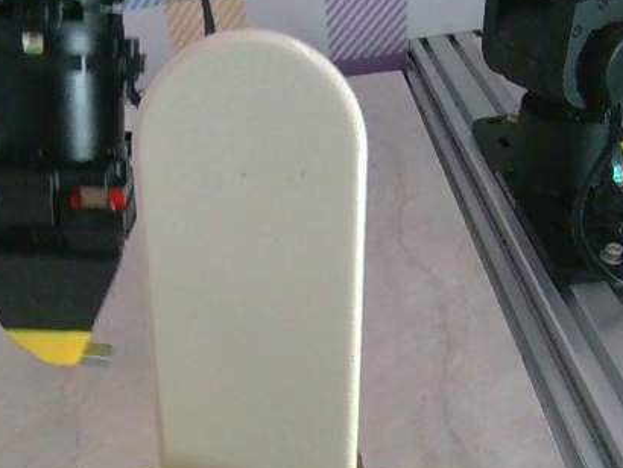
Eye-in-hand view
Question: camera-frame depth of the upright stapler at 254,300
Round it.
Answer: 6 centimeters

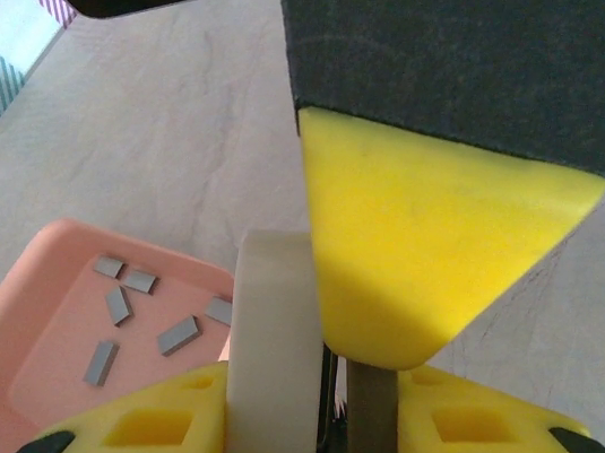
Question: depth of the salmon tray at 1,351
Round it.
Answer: 30 centimeters

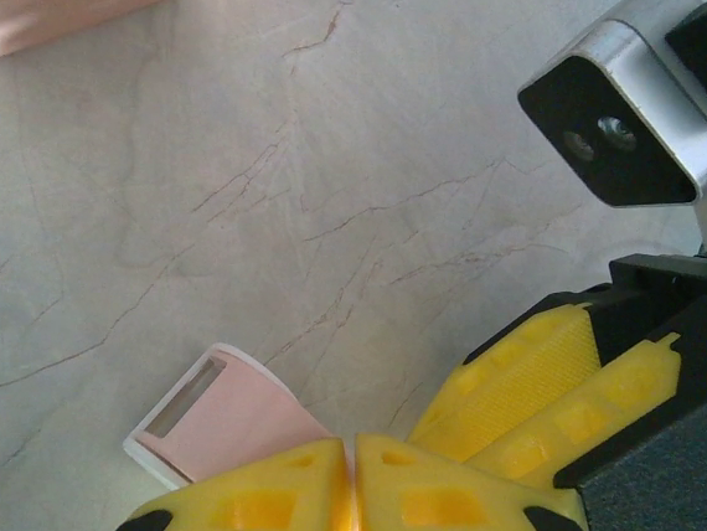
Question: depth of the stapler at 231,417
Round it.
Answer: 9 centimeters

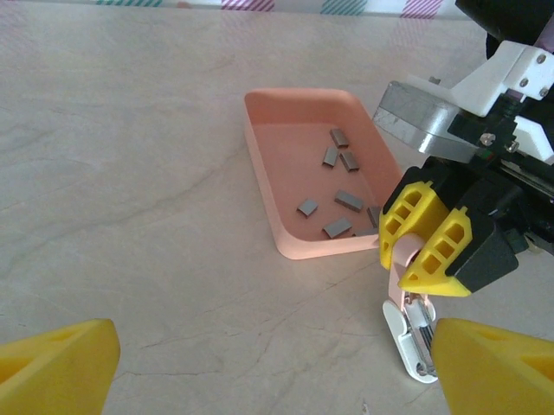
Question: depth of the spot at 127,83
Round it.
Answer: 37 centimeters

